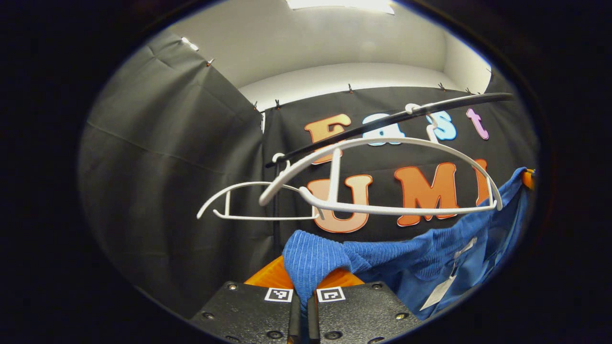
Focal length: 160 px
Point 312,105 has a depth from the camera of 90.4 cm.
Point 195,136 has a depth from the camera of 46.7 cm.
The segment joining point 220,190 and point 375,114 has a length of 89.9 cm.
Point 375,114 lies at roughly 74.0 cm from the camera.
